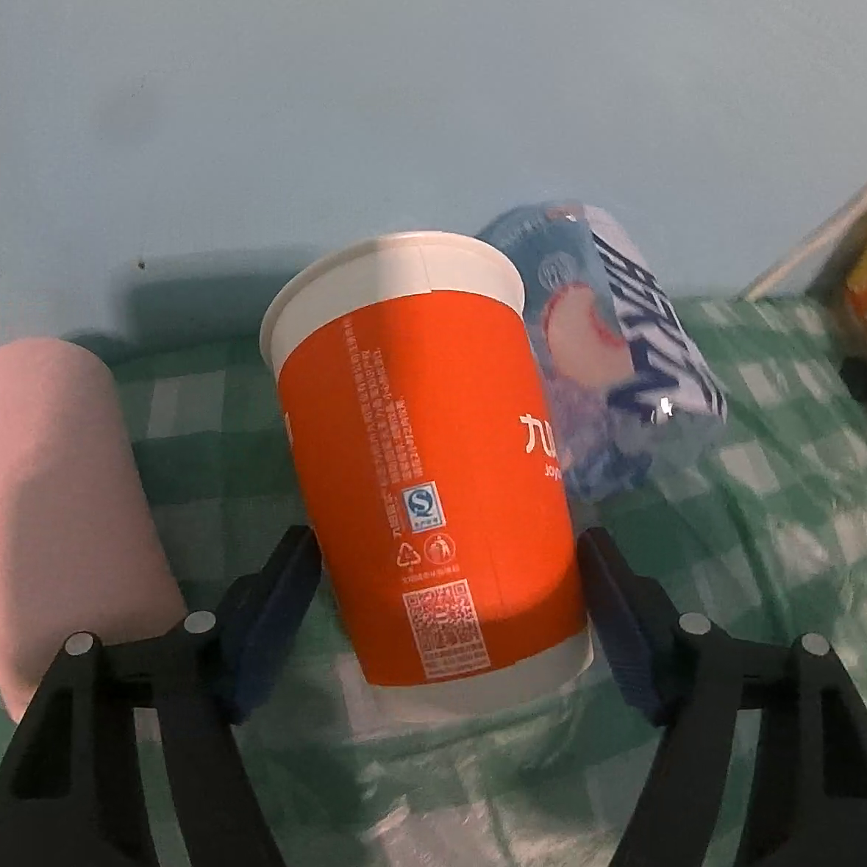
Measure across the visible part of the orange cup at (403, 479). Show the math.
Actual size ≈ 6.1 cm
Opposite edges: (304, 500), (555, 449)
Size in the image = sqrt((555 - 304)^2 + (500 - 449)^2) = 256 px
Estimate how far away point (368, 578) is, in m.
0.090
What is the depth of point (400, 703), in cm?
8.6
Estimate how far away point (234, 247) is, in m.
0.159
